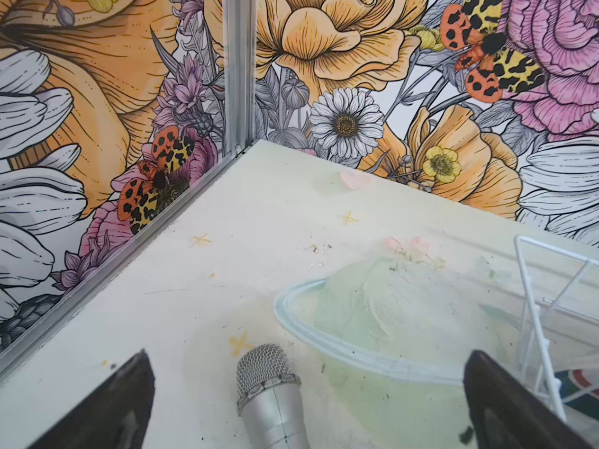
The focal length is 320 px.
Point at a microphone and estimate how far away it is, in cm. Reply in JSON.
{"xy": [270, 399], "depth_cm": 22.2}
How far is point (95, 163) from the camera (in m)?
0.347
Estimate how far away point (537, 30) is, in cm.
39.4
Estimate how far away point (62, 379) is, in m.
0.256
